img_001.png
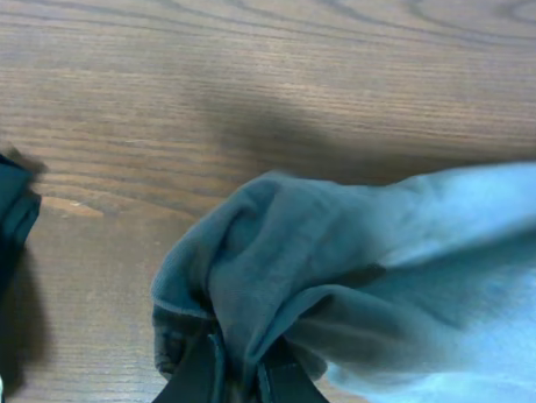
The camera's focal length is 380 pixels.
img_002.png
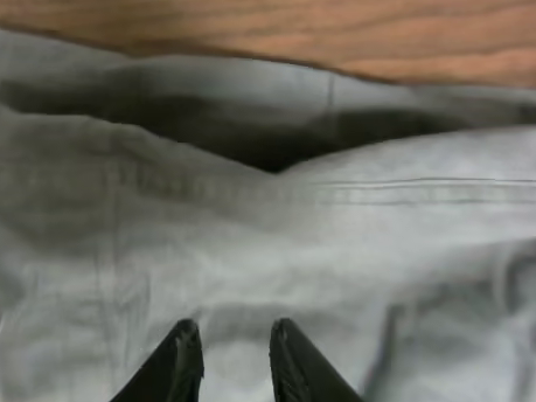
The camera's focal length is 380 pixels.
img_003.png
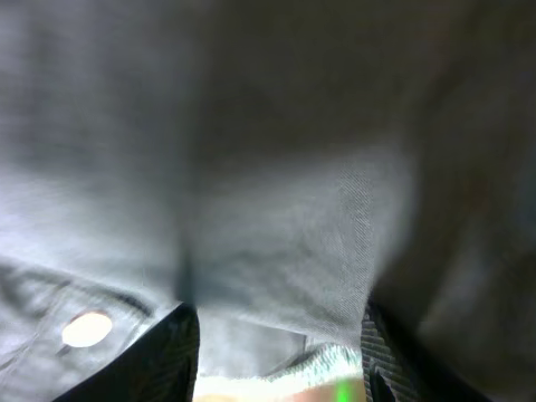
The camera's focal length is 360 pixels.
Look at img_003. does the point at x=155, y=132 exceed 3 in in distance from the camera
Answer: Yes
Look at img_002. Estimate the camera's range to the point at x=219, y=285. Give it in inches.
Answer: The depth is 7.5 in.
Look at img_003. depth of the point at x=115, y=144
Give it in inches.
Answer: Estimated at 3.8 in.
